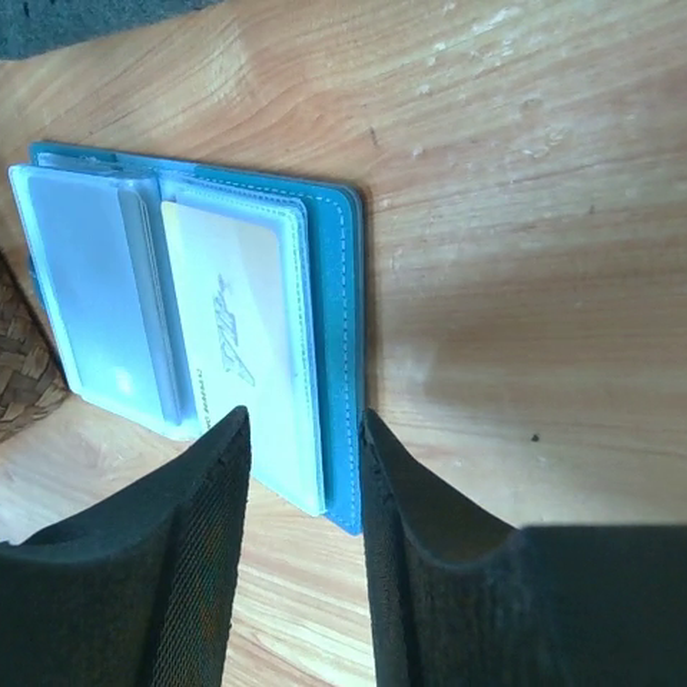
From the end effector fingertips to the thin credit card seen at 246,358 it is 1.3 in.
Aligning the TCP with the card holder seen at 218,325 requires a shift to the left.
